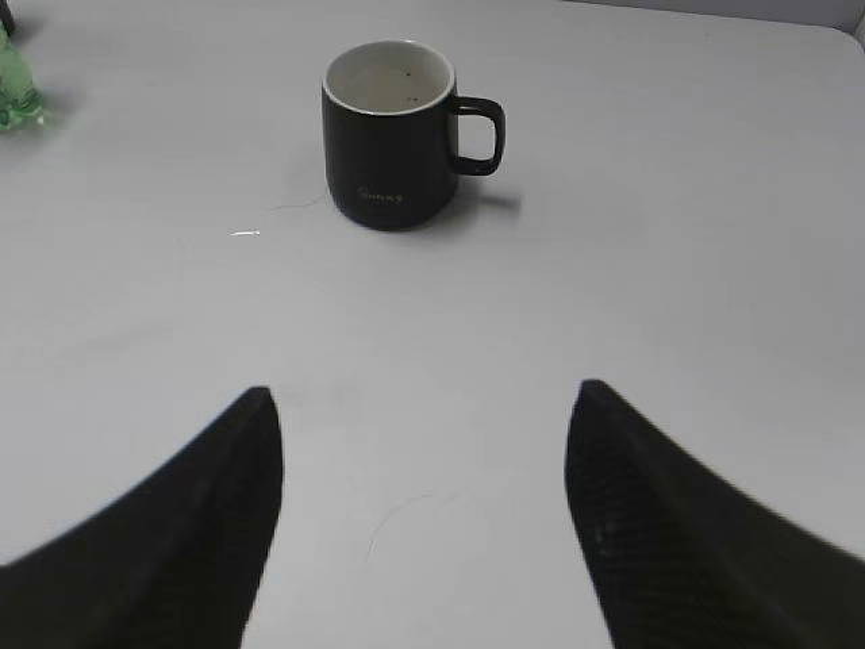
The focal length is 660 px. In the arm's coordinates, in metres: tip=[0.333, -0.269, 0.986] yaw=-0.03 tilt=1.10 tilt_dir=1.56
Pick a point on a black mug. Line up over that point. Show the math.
Black mug: pixel (389, 131)
Spot straight below the gripper: below the image
Error right in the image ≈ -0.020 m
Error up in the image ≈ 0.248 m
Image right, in the arm's axes = (cos(yaw), sin(yaw)) = (cos(-0.03), sin(-0.03)) = (1.000, -0.030)
Image up, in the arm's axes = (-sin(yaw), cos(yaw)) = (0.030, 1.000)
Move = error right · image right + error up · image up = -0.020 · (1.000, -0.030) + 0.248 · (0.030, 1.000) = (-0.013, 0.249) m
Goal = tip + move = (0.333, -0.269) + (-0.013, 0.249) = (0.320, -0.020) m
Length of the move = √((-0.013)² + 0.249²) = 0.249 m
Lined up before the move (within 0.02 m)? 0.249 ≥ 0.02, so no
